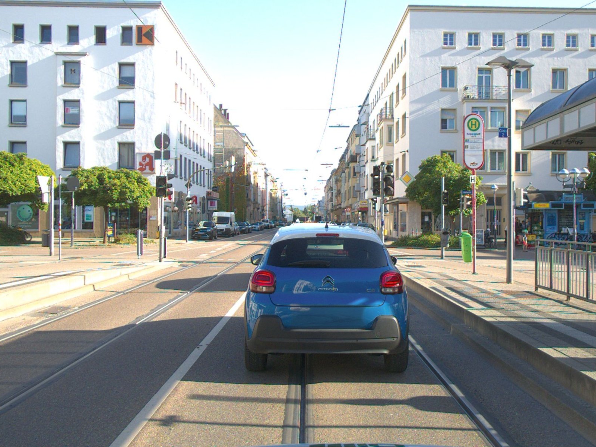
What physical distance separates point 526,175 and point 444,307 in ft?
136

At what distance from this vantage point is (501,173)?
47.1m

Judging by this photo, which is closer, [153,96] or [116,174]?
[116,174]

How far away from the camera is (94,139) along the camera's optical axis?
1905 inches

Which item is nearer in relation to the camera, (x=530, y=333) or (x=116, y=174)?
(x=530, y=333)

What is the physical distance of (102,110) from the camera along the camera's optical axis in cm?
4839

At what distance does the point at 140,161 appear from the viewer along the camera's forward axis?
1895 inches

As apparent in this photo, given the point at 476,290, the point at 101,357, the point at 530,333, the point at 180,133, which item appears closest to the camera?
the point at 530,333

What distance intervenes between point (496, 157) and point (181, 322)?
42.4 meters

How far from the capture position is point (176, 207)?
2102 inches

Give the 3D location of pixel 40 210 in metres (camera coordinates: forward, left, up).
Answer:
(48.30, 20.27, 0.97)

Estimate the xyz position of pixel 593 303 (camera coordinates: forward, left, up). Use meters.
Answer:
(9.33, -4.67, -1.21)

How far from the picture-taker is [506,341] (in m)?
6.72

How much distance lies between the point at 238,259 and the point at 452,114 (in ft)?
96.8

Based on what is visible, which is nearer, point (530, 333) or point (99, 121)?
point (530, 333)

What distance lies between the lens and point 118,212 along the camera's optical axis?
4908 centimetres

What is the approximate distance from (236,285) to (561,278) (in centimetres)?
733

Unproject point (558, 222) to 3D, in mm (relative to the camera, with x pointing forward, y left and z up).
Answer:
(38089, -16815, 75)

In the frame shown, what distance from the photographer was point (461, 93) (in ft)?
157

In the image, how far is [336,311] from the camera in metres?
5.75

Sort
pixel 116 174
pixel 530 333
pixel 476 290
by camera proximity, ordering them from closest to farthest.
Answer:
1. pixel 530 333
2. pixel 476 290
3. pixel 116 174

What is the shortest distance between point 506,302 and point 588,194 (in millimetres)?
33847

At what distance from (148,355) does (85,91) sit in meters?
45.2
